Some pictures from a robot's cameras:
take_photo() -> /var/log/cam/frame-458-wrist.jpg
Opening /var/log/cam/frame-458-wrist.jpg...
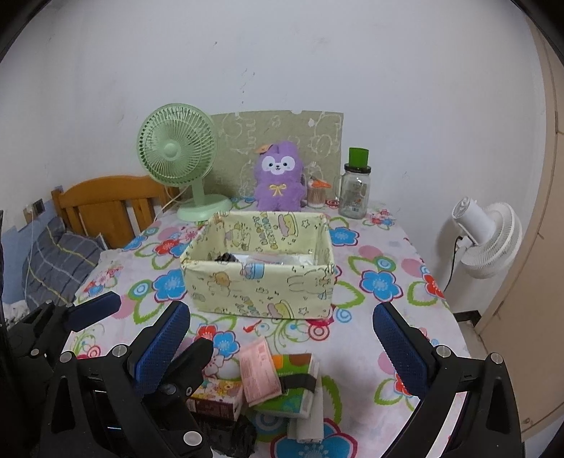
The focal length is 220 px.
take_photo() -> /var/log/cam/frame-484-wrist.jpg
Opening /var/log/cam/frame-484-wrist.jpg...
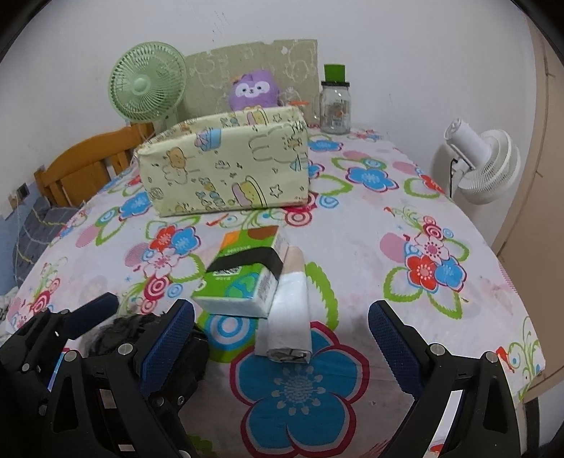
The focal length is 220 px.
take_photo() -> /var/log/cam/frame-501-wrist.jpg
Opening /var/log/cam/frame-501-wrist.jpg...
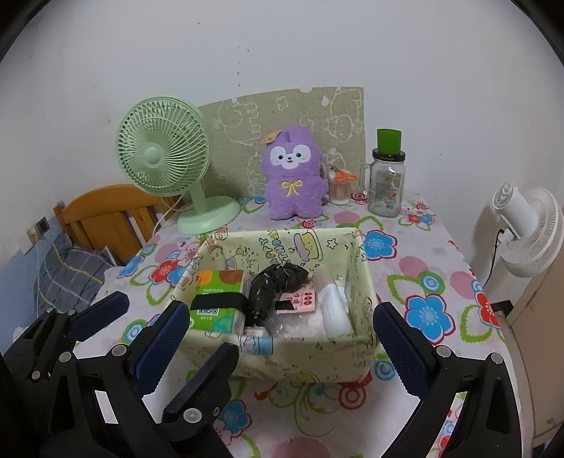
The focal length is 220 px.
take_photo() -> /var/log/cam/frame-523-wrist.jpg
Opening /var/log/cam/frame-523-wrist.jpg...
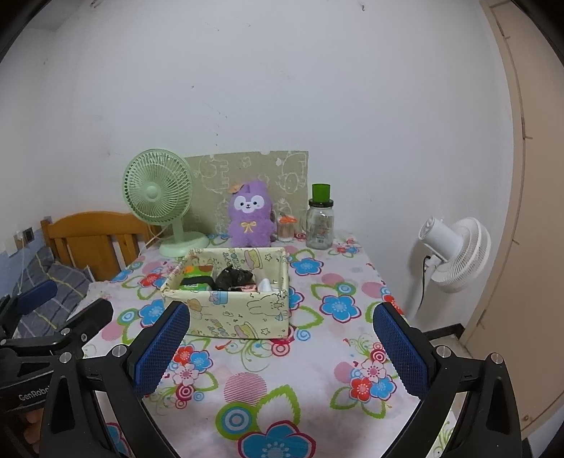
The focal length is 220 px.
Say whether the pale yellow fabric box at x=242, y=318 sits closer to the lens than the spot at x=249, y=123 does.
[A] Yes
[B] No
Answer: A
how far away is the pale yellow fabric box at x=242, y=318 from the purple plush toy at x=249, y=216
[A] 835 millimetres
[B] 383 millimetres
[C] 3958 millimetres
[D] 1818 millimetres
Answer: B
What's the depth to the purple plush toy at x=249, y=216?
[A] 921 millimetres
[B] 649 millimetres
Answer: B
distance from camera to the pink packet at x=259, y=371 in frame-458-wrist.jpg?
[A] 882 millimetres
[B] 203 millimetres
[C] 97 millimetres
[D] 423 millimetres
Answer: B
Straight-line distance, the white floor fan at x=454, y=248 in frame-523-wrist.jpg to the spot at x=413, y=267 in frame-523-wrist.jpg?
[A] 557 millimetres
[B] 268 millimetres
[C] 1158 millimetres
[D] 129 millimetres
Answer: B
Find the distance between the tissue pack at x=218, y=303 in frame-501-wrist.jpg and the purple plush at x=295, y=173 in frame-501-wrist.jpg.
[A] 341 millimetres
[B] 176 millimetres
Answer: A
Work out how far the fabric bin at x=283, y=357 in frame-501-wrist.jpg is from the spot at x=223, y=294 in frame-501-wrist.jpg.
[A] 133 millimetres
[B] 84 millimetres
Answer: B
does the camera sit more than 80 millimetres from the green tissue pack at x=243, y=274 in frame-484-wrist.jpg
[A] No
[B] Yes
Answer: B
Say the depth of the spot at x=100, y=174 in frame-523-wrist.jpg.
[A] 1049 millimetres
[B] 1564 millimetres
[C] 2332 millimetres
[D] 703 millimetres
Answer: D
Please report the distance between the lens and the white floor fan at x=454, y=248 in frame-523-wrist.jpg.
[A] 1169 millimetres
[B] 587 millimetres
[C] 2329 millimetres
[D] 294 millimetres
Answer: B
